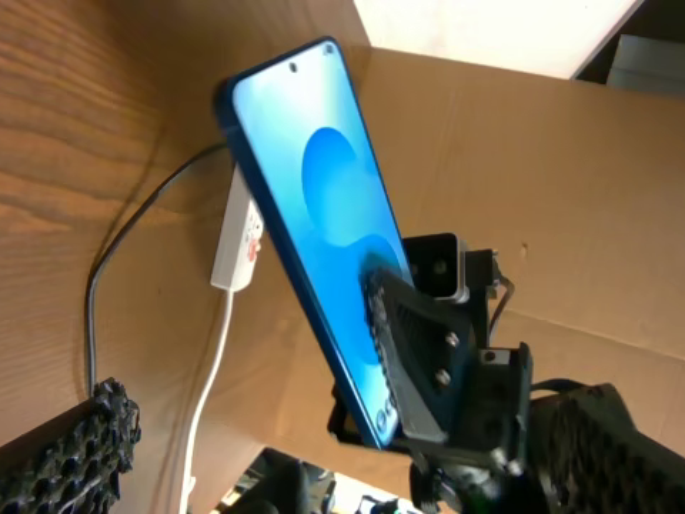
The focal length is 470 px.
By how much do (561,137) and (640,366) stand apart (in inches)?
15.67

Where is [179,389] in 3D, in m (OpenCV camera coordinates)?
(-0.169, 0.136, 0.479)

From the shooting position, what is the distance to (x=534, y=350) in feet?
2.610

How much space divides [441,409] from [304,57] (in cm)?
15.1

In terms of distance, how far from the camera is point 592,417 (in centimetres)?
8.1

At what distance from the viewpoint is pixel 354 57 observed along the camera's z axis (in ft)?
2.591

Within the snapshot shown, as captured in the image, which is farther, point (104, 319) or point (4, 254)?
point (104, 319)

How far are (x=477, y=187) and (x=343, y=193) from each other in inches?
27.03

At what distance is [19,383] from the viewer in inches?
10.81

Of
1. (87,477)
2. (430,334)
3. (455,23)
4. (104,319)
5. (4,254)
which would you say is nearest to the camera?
(87,477)

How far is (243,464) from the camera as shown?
2.524ft

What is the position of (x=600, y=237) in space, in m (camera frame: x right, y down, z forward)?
(0.426, -0.032, 0.761)

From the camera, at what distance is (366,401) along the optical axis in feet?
0.644

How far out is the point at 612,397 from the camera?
0.266 metres

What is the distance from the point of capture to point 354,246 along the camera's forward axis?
0.185 metres

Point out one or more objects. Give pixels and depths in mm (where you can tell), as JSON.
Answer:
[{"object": "white socket", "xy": [239, 236], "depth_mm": 468}, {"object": "charger cable", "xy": [104, 260]}, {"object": "cardboard wall", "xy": [598, 214], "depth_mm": 761}]

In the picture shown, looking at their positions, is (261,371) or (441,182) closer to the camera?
(261,371)

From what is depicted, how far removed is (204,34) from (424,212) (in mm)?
552
